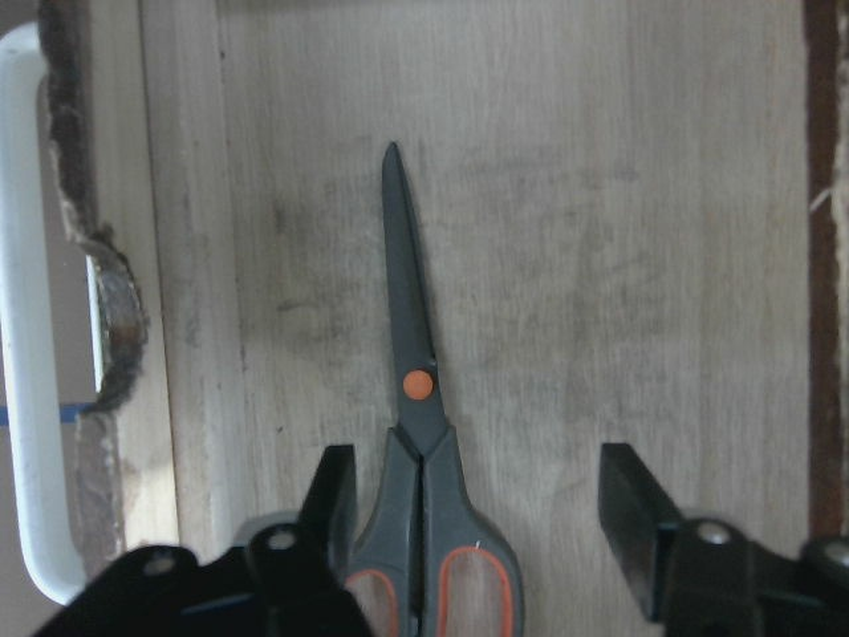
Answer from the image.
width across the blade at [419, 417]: 0.012 m.
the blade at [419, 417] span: 0.096 m.
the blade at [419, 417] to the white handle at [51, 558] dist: 0.115 m.
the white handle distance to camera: 0.176 m.
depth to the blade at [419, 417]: 0.207 m.
